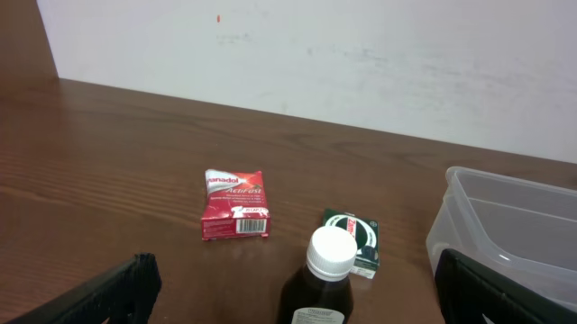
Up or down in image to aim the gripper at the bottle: Down
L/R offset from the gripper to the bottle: Right: 0.018 meters
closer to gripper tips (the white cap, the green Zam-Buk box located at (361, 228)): The white cap
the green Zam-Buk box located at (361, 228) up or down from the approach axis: Down
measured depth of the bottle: 0.186 meters
